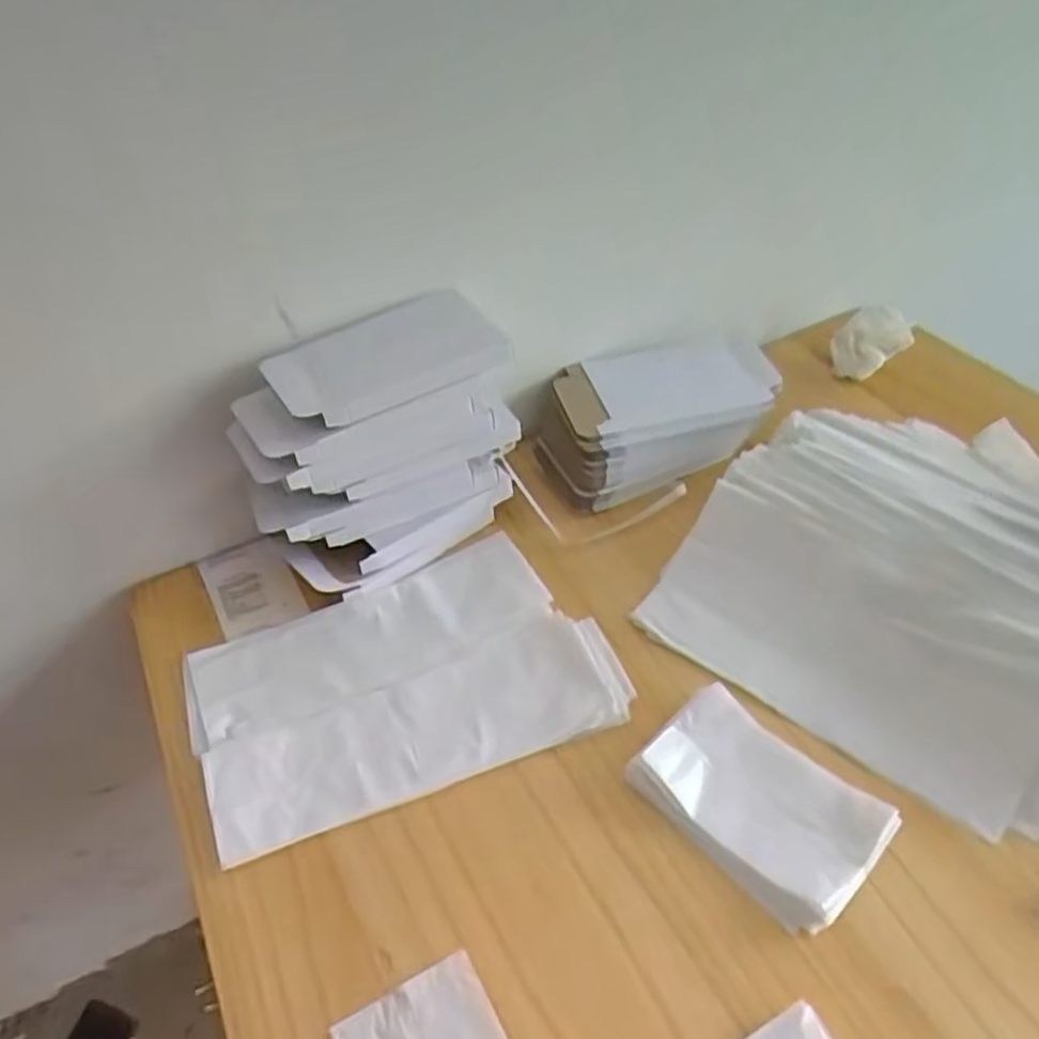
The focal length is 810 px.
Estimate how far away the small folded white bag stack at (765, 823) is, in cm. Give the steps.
Opposite edges: (672, 717), (860, 888)
True size ≈ 14.4 cm
Apparent size = √((860 − 672)² + (888 − 717)²) = 254 px
Depth = focal length × true size / apparent size = 810 × 14.4 / 254 = 45.9 cm
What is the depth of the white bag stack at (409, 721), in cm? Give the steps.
Opposite edges: (202, 777), (598, 627)
True size ≈ 28.4 cm
Apparent size = √((598 − 202)² + (777 − 627)²) = 423 px
Depth = focal length × true size / apparent size = 810 × 28.4 / 423 = 54.4 cm
